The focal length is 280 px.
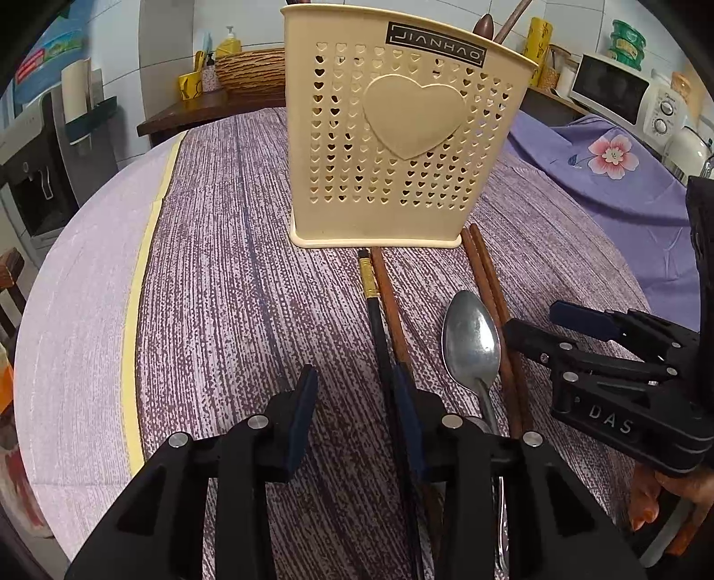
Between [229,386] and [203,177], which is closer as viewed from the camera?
[229,386]

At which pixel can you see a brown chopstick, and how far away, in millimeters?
(388,294), 164 millimeters

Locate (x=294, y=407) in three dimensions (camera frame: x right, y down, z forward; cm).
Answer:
(-2.1, 3.6, 8.6)

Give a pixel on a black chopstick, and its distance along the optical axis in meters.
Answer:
(376, 321), 0.154 meters

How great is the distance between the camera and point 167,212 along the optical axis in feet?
0.661

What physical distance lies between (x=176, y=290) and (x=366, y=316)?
12.5 centimetres

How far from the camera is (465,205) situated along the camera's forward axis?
174 millimetres

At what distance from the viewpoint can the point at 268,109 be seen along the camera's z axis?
16.35 inches

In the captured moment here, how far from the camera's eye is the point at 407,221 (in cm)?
18.3

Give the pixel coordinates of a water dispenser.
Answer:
(40, 177)

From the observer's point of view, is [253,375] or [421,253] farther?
[421,253]

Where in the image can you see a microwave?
(611, 85)

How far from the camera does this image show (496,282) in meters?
0.181

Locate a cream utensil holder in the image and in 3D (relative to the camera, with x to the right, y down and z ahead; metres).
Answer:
(402, 147), at (0.025, -0.085, 0.134)

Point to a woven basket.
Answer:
[249,67]

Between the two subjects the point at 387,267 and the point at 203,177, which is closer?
the point at 387,267

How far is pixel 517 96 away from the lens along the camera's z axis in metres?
0.104

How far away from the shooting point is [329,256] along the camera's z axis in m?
0.183

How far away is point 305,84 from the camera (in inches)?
3.92

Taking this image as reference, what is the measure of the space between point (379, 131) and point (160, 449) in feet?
0.544

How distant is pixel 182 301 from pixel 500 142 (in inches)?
8.77

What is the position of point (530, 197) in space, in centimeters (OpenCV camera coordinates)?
(24.0, -14.2, 30.4)

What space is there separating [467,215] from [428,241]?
0.036 meters
